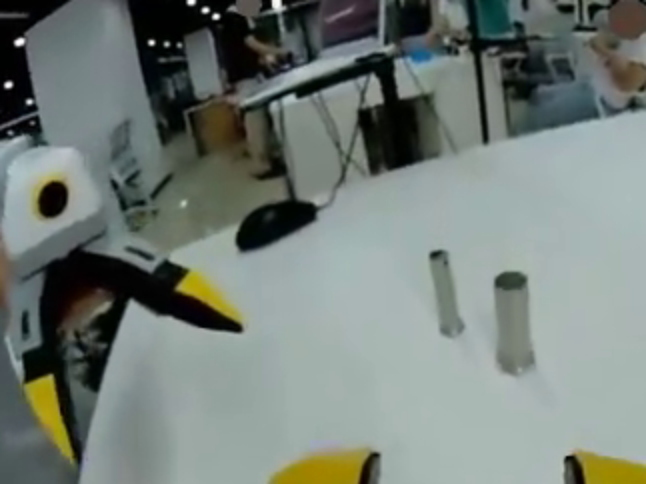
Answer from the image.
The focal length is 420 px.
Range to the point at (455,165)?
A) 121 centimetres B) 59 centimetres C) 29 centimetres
B)
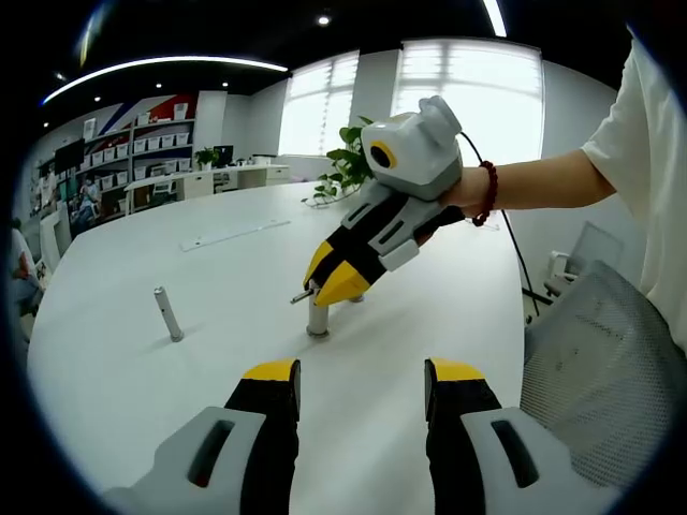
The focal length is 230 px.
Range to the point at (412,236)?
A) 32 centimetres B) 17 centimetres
B)
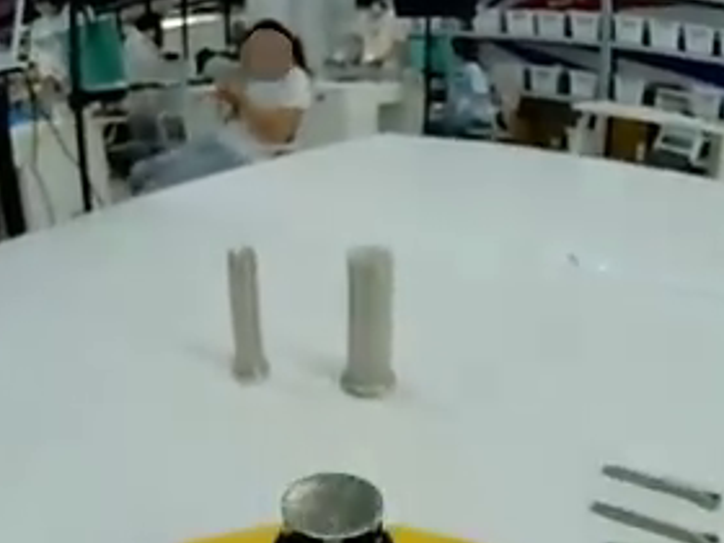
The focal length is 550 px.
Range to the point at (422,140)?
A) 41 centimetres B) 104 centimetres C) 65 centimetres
B)
